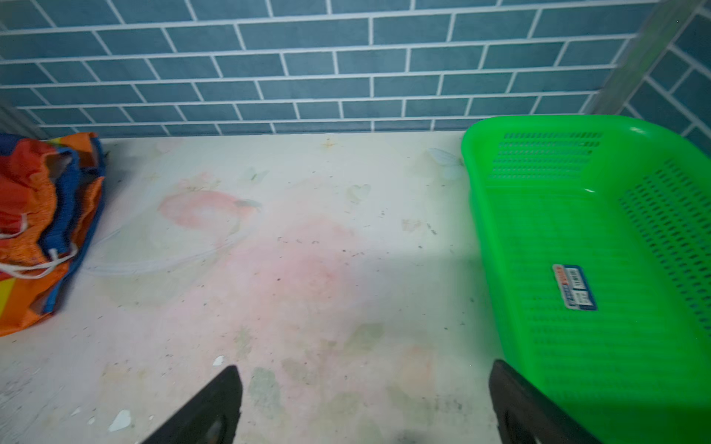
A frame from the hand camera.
Measured from the fingertips, the label is 13.2 inches away.
